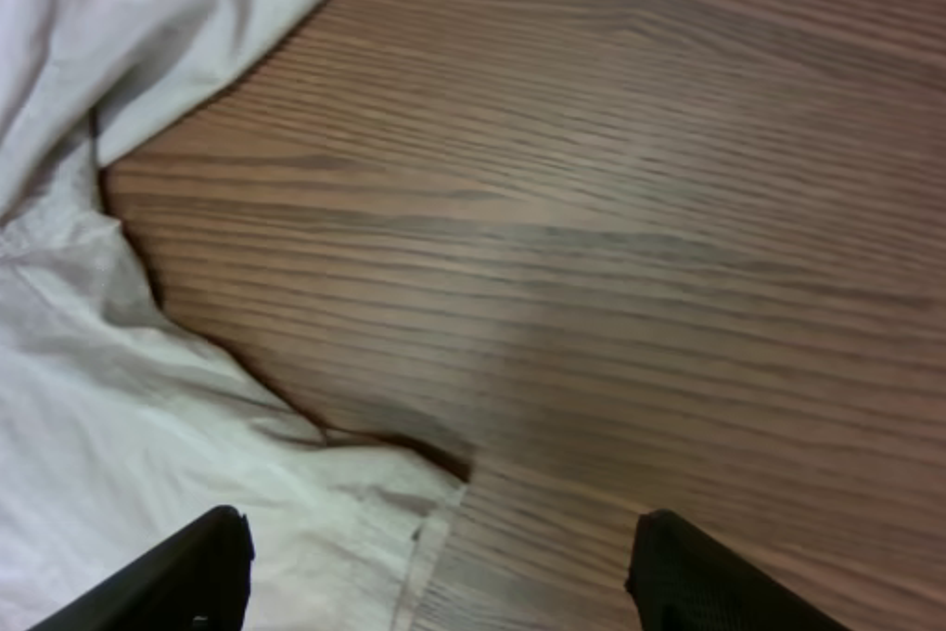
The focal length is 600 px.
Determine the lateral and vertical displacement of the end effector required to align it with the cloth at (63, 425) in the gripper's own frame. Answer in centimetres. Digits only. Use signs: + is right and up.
(-21, -12)
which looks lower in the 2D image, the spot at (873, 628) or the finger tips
the spot at (873, 628)
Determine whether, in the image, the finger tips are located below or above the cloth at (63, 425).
below
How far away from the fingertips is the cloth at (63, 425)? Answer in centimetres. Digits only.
31
